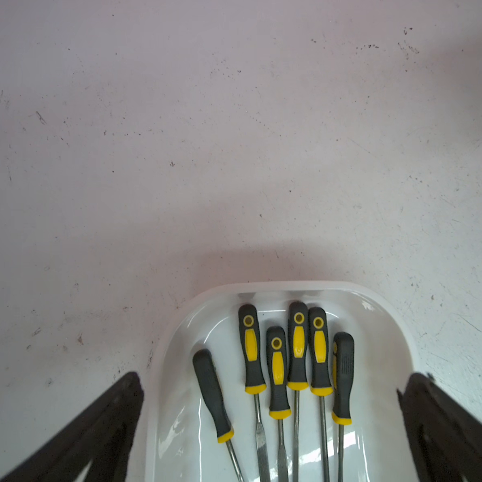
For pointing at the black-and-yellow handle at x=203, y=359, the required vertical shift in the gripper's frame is down.
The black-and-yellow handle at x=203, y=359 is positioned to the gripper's left.
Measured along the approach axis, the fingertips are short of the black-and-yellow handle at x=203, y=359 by 8 centimetres.
